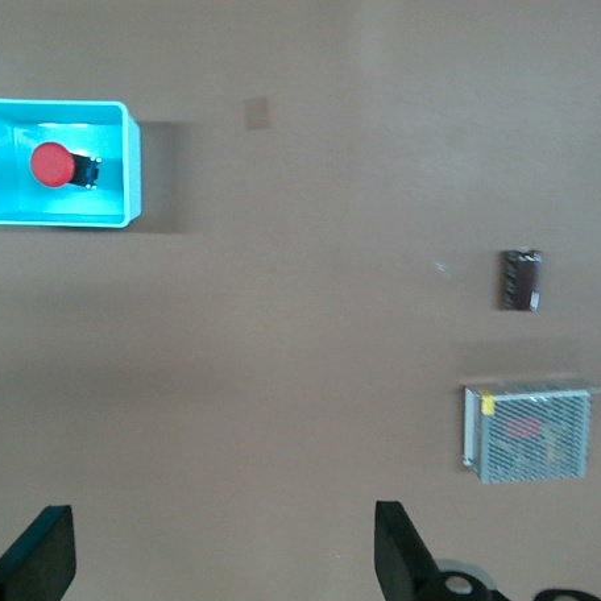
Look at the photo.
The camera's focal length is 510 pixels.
Query: Sideways direction to move the gripper away from the button seen at (52, 164)?
Result: right
Query: Would 0.2 meters of travel straight ahead put the fingertips short of the bin seen at (133, 173)?
Result: yes
Query: Looking at the picture, is the bin seen at (133, 173) to the right or to the left of the fingertips?
Result: left
